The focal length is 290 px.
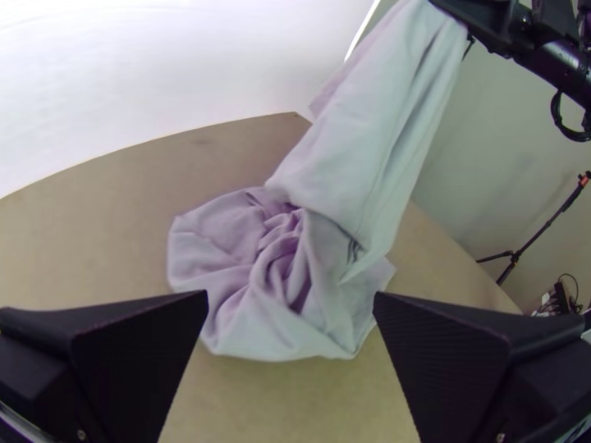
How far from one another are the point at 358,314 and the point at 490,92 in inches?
65.89

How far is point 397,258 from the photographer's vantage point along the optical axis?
43.2 centimetres

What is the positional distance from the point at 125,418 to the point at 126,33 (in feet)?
1.287

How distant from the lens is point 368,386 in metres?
0.261

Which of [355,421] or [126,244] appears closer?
[355,421]

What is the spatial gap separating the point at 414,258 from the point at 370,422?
0.291 meters

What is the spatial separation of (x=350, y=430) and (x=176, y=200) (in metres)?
0.327

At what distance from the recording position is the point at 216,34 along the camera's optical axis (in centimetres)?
37.1

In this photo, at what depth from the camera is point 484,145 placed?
4.609ft

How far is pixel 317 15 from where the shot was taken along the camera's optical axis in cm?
51.5

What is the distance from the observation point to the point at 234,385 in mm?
215

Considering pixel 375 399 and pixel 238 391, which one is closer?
pixel 238 391

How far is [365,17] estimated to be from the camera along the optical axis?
2.210ft

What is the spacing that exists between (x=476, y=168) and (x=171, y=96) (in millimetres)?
1732

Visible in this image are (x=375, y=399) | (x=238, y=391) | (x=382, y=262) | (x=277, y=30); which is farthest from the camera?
(x=277, y=30)

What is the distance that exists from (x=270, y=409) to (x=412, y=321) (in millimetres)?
199

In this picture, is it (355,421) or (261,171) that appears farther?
(261,171)

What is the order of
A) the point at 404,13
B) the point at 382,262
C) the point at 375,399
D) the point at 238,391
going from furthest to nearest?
the point at 382,262, the point at 375,399, the point at 238,391, the point at 404,13

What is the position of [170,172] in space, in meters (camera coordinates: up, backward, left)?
(0.067, -0.359, 0.171)

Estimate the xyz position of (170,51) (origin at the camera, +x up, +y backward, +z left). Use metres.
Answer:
(0.249, -0.329, 0.181)

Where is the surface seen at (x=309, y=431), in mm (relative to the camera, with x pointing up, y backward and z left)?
(-193, -207, -14)

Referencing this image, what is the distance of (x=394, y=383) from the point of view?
27.4 cm

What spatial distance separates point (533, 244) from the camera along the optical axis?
4.524ft
